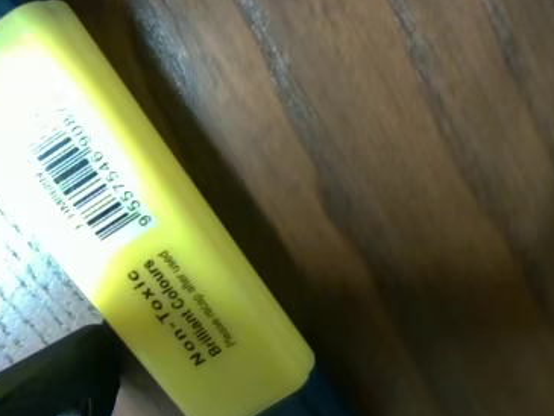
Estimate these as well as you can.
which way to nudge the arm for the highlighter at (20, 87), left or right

left

